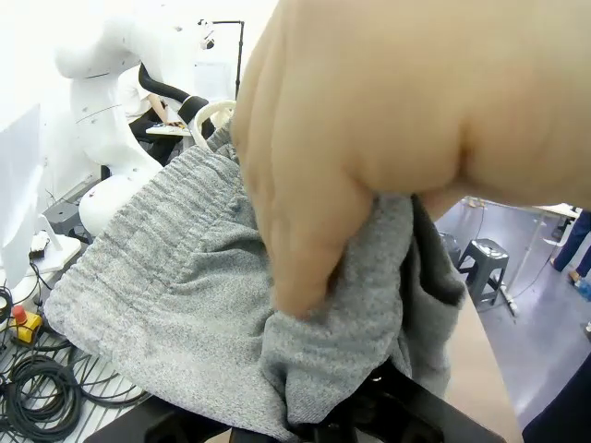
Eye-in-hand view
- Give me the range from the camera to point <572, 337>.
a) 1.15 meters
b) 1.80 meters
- b) 1.80 meters
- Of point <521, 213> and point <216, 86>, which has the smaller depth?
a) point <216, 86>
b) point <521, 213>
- a) point <216, 86>
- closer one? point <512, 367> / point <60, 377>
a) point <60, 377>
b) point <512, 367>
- a) point <60, 377>
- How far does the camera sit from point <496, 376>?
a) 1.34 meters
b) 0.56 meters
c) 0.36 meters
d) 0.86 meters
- b) 0.56 meters
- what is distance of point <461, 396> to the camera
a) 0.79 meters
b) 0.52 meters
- b) 0.52 meters
